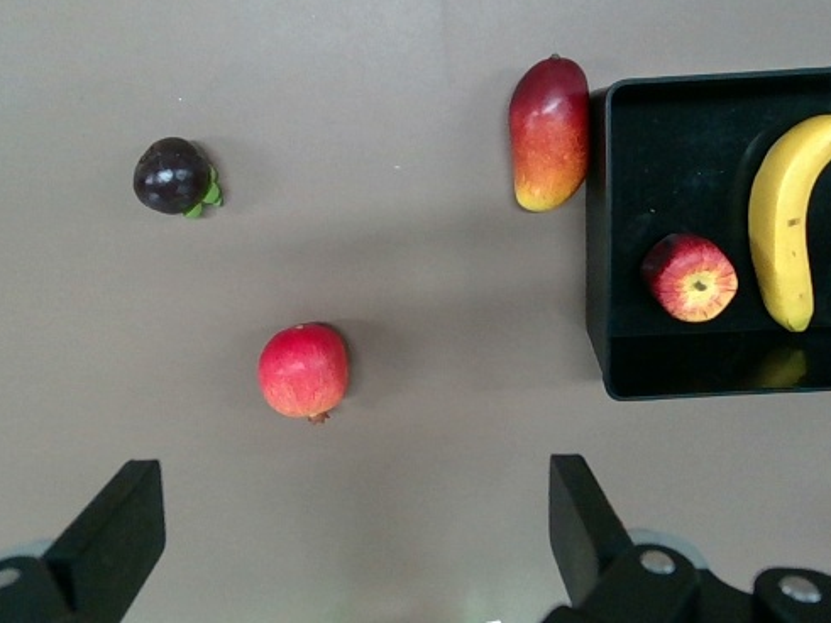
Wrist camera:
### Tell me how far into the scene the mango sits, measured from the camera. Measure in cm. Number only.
49.2

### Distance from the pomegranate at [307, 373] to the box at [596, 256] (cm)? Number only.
25.2

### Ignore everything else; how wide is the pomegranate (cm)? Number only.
7.6

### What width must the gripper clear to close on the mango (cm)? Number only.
5.9

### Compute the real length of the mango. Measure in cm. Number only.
11.8

